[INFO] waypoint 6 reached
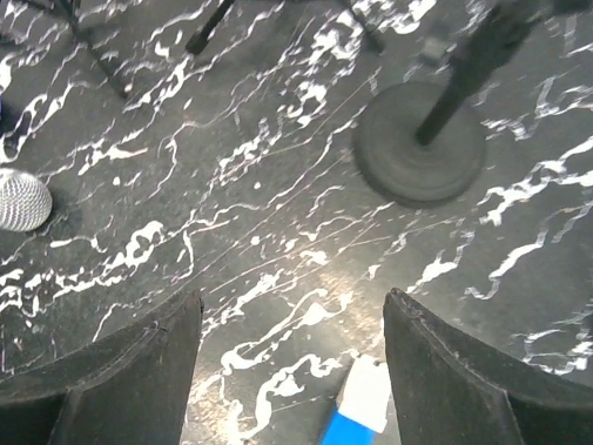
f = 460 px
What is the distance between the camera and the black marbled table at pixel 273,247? about 0.396 metres
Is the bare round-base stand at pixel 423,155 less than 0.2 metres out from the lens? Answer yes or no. no
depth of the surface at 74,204 about 0.408 metres
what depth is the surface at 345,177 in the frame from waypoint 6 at about 0.408 metres
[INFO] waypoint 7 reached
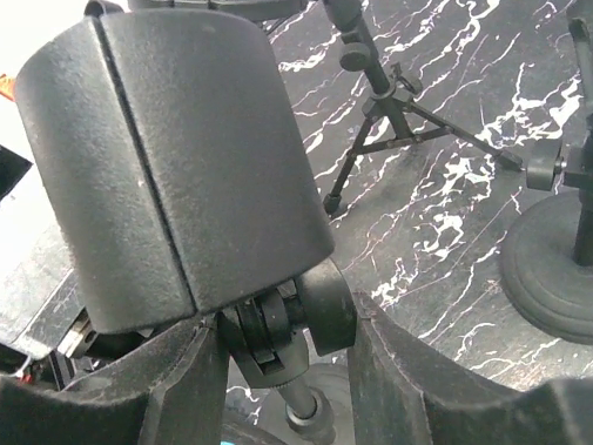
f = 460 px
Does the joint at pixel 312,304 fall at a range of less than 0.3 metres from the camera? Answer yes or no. yes
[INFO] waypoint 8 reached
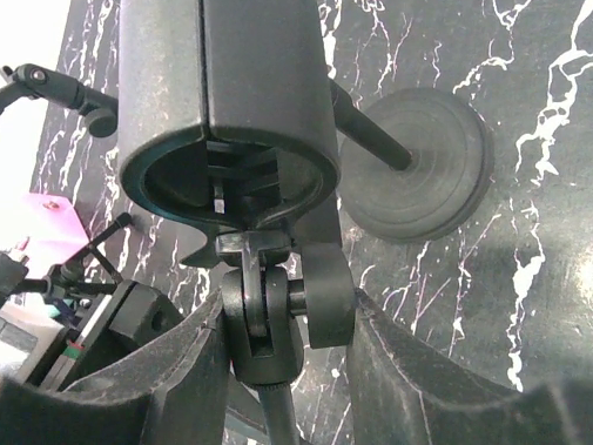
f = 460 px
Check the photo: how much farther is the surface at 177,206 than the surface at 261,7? about 0.021 metres
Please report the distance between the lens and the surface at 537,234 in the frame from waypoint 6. about 0.393 metres
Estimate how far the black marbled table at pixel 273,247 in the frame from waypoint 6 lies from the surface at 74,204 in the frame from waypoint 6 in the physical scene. about 0.182 metres
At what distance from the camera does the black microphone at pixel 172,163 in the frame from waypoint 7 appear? about 0.092 metres
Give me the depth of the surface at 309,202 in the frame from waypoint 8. about 0.120 metres
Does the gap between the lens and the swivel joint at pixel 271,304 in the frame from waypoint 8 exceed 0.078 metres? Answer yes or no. yes
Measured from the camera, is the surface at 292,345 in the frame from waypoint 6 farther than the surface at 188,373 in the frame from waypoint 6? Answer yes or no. yes
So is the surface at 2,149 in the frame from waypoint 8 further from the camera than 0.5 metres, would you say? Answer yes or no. yes
